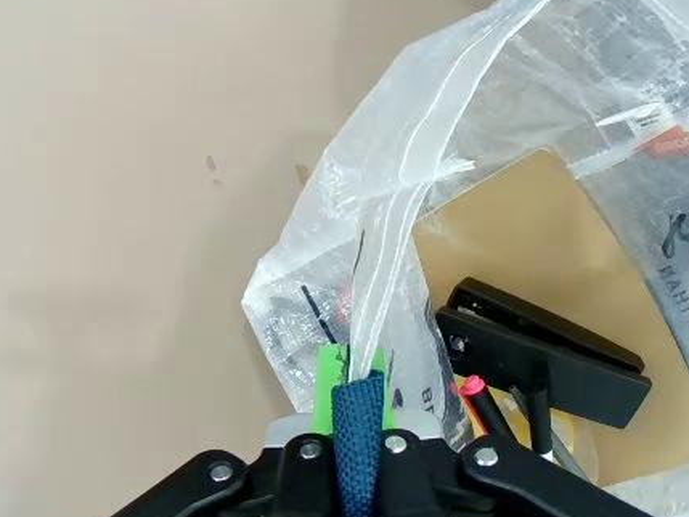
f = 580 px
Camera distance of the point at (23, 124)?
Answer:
approx. 34.5 cm
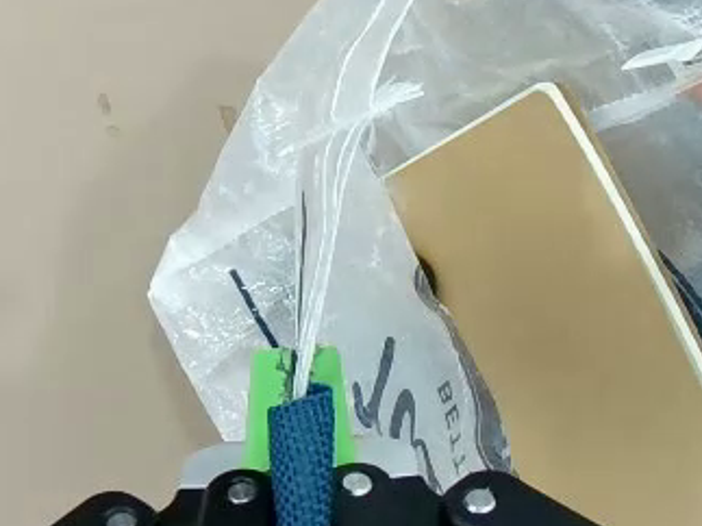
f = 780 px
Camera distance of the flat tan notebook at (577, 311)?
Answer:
approx. 21.9 cm
